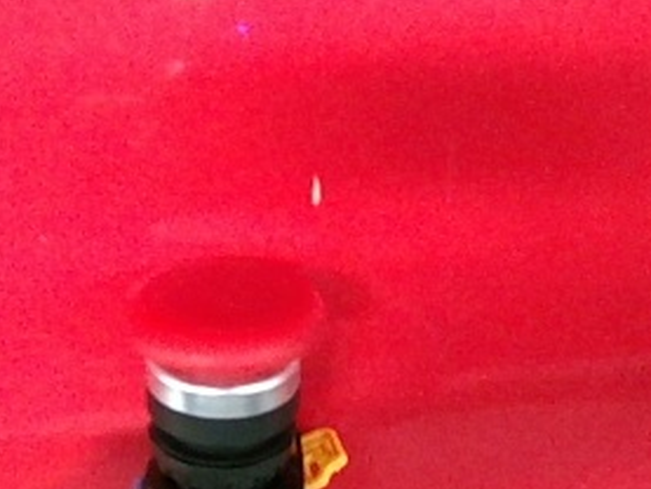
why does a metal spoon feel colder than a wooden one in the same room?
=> metal conducts heat away from your hand faster than wood does.
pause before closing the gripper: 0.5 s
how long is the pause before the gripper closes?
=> the pause before the gripper closes is 0.5 s.
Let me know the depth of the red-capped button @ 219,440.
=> 16 centimeters
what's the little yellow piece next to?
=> the black body of the button
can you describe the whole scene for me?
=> a push button with a wide red cap, a silver ring and a black body sits at the bottom of the view, with a small yellow piece beside it. behind it is a bright red surface that fills most of the picture, with a tiny pale speck on it.
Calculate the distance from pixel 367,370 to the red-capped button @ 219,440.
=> 4 centimeters
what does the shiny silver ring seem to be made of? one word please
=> metal
